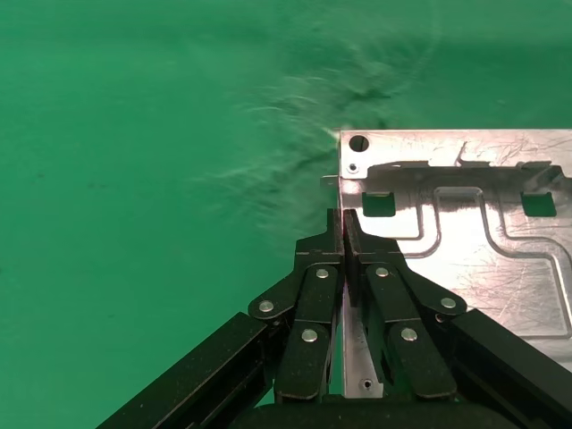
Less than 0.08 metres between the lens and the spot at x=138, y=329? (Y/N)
N.
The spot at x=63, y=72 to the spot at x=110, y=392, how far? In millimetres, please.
Around 140 millimetres, point to point.
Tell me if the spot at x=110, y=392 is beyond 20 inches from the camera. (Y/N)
N.
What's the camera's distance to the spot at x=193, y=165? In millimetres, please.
Somewhere near 170 millimetres.
